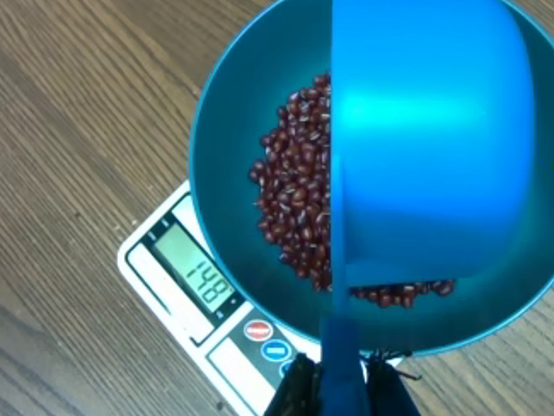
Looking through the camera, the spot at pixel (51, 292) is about 35.0 centimeters away.
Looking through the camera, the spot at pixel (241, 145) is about 27.4 centimeters away.
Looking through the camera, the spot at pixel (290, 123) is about 28.7 centimeters away.
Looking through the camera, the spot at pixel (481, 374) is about 29.4 centimeters away.
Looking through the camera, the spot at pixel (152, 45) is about 36.9 centimeters away.
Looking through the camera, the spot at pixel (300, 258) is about 27.6 centimeters away.
